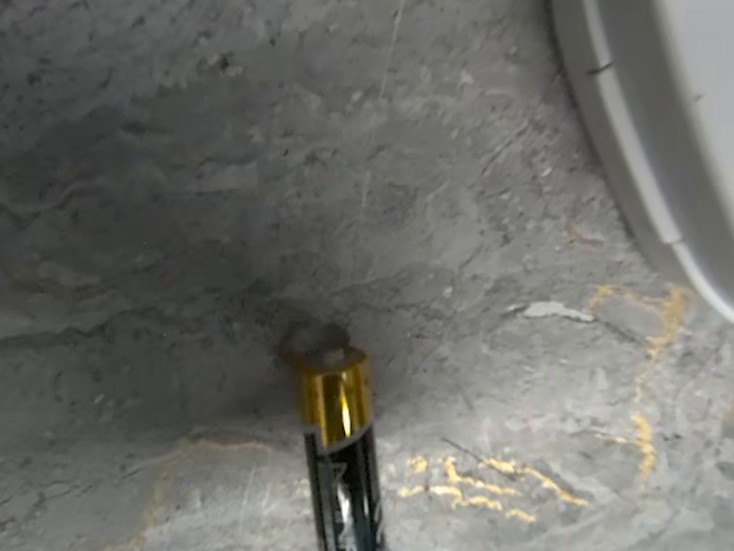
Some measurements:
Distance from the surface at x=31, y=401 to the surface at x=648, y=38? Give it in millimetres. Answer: 130 mm
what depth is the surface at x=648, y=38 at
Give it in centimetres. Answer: 9.1 cm
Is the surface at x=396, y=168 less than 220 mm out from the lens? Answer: Yes
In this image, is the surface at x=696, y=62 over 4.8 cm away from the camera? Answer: Yes
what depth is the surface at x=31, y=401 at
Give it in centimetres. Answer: 13.0 cm
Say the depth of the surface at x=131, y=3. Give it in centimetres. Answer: 11.5 cm
